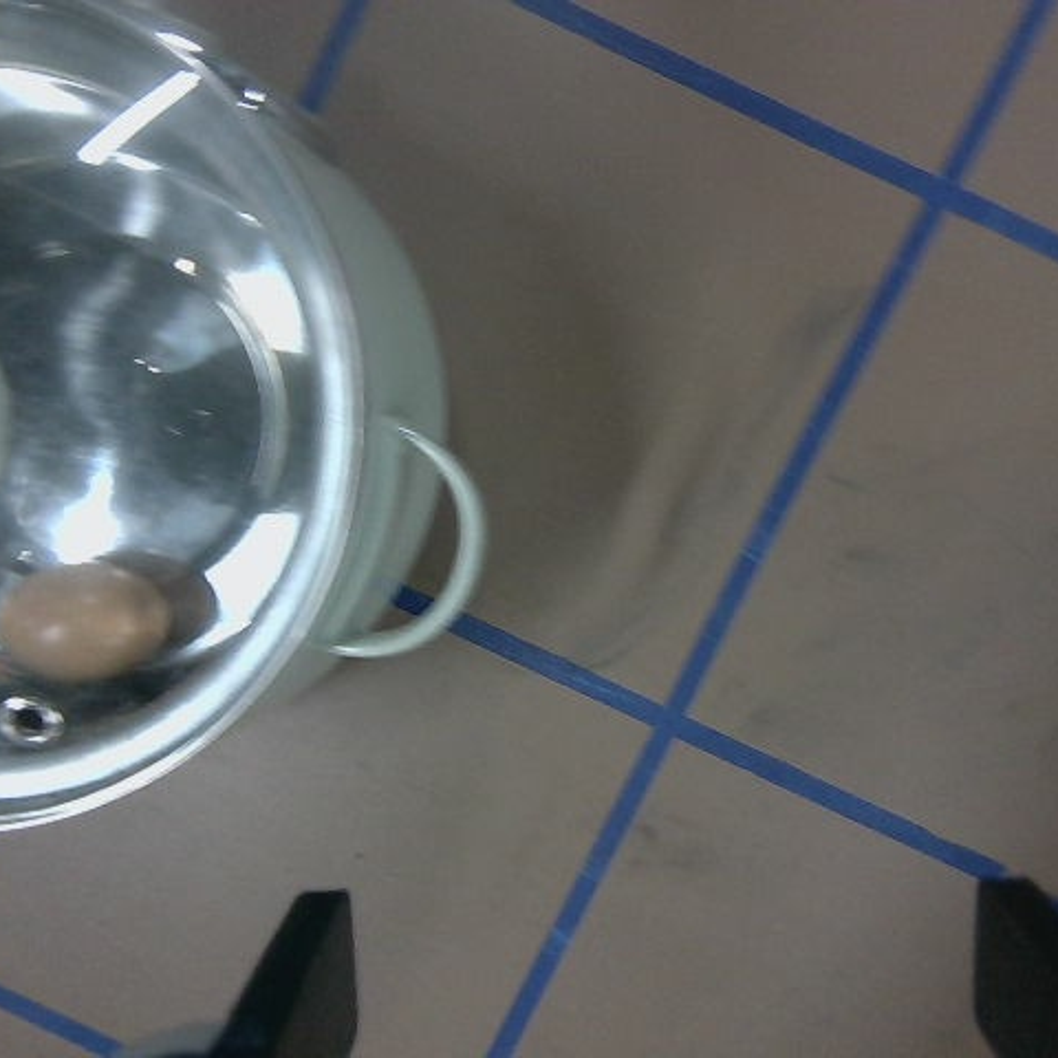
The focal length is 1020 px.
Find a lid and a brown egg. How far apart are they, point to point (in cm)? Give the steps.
Lid: pixel (117, 364), depth ≈ 36.3 cm
Brown egg: pixel (87, 622), depth ≈ 33.3 cm
Offset in the image plane ≈ 8.9 cm
Depth offset = 36.3 − 33.3 = 3.0 cm
Total distance = √(offset in the image plane² + depth offset²) = √(8.9² + 3.0²) = 9.4 cm
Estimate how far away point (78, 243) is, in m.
0.35
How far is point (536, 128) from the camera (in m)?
0.40
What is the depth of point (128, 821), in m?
0.43
